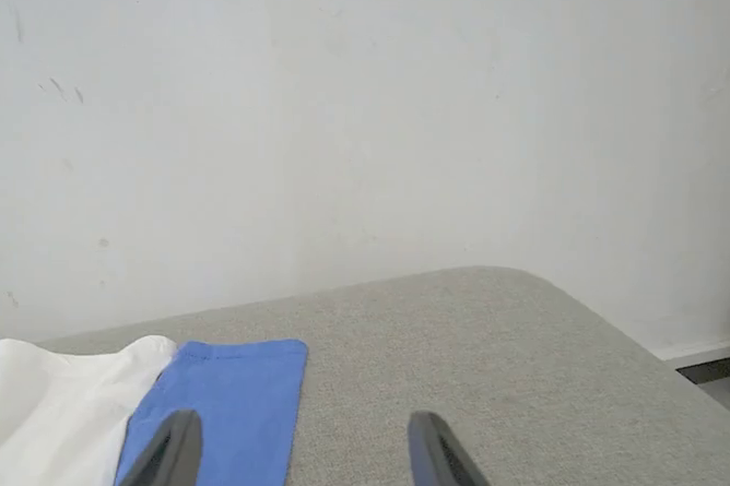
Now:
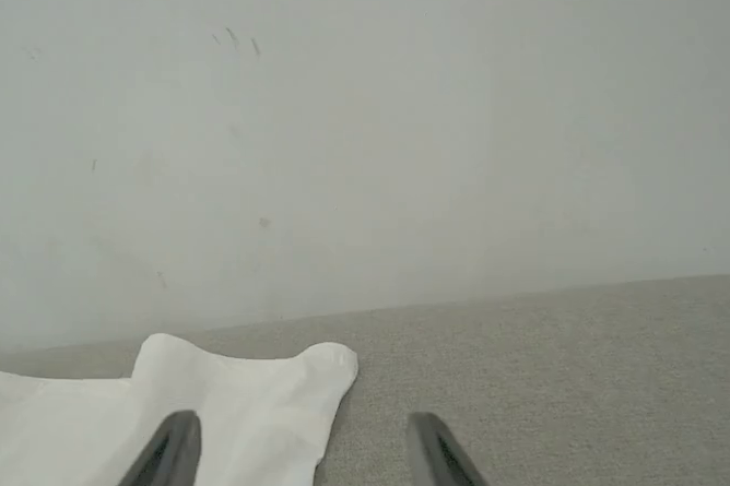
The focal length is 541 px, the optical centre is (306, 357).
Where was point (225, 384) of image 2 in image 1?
[65, 376]
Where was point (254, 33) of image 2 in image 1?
[76, 83]
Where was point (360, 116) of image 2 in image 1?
[176, 150]
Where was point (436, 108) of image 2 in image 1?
[238, 144]
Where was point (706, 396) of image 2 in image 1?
[415, 349]
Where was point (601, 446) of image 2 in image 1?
[337, 388]
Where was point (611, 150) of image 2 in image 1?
[379, 174]
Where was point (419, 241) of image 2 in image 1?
[240, 252]
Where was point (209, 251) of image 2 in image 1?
[55, 269]
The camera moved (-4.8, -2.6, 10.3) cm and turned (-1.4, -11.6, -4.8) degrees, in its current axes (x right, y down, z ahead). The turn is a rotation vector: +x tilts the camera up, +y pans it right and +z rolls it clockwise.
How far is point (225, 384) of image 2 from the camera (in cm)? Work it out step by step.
In image 1: (65, 376)
Lens distortion: small
With the camera's turn undone = (65, 376) rotated by (1.4, 11.6, 4.8) degrees = (187, 347)
Parallax in x = 187 - 225 = -38 px
Pixels from centre = 187 - 306 = -119 px
Depth = (focal length * move right - pixels from centre * move ahead) / parallax = (541 * (-4.8) - (-119) * 10.3) / (-38) = (-2596.8 - (-1225.7)) / (-38) = -1371.1 / (-38) = 36.1 cm
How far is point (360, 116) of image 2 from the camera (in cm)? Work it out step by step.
In image 1: (176, 150)
Lens distortion: small
With the camera's turn undone = (176, 150) rotated by (1.4, 11.6, 4.8) degrees = (305, 134)
Parallax in x = 305 - 360 = -55 px
Pixels from centre = 305 - 306 = -1 px
Depth = (focal length * move right - pixels from centre * move ahead) / parallax = (541 * (-4.8) - (-1) * 10.3) / (-55) = (-2596.8 - (-10.3)) / (-55) = -2586.5 / (-55) = 47.0 cm
